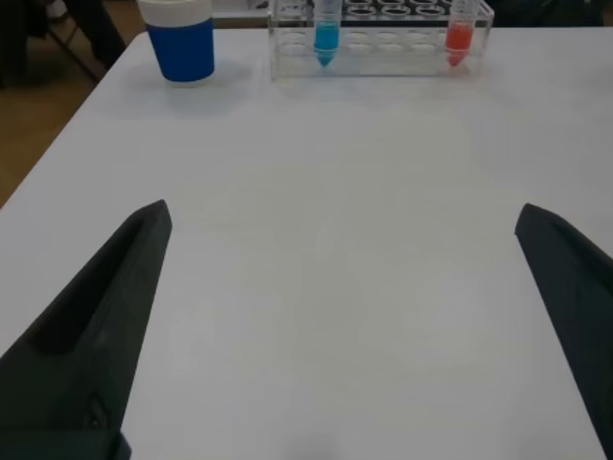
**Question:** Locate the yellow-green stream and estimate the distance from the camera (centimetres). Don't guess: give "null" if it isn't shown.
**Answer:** null

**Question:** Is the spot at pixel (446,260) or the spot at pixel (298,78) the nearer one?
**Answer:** spot at pixel (446,260)

